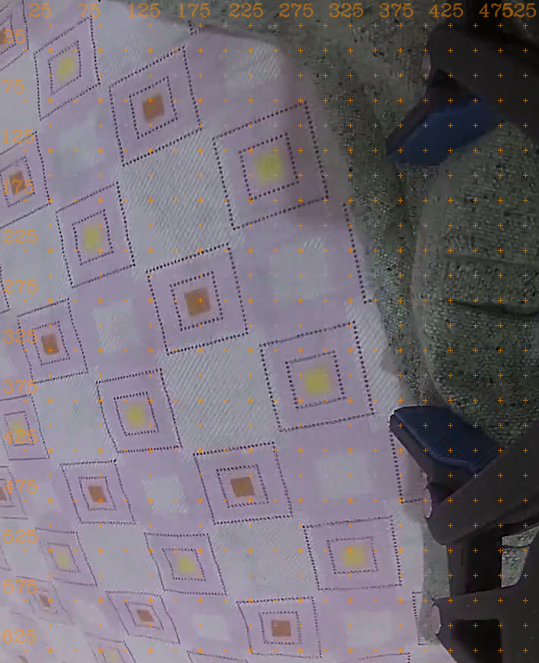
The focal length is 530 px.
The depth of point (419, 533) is 182 mm.
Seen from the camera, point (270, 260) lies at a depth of 178 mm.
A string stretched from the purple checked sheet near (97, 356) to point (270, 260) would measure 88 mm.
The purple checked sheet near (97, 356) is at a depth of 215 mm.
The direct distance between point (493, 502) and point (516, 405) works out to 66 mm.
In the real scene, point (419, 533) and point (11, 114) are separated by 248 mm, point to point.
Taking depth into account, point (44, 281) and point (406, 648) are 223 mm apart.
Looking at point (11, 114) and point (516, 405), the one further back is point (11, 114).
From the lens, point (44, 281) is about 219 mm away.
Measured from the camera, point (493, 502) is 76 mm away.
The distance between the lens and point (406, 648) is 196 mm.
